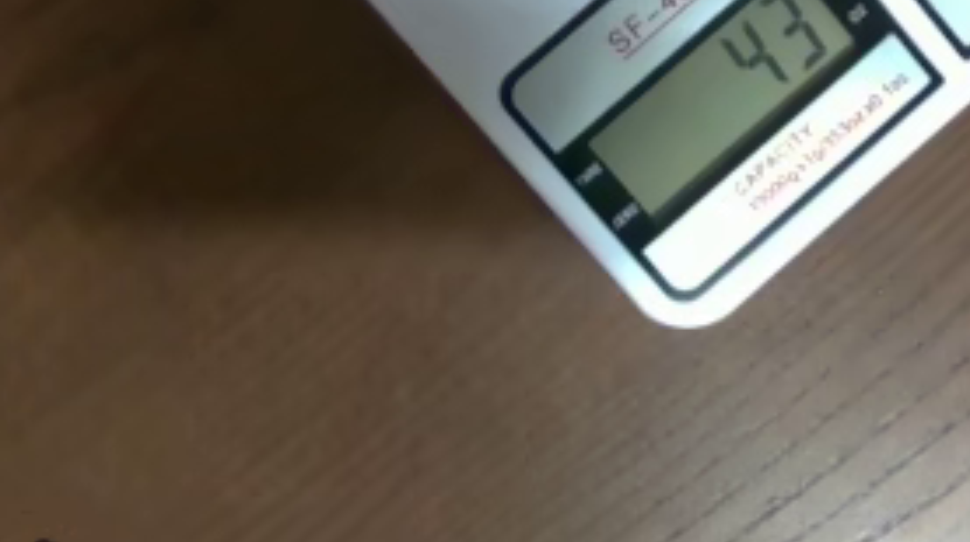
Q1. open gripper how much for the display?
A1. 1.9 cm

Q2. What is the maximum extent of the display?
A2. 5.1 cm

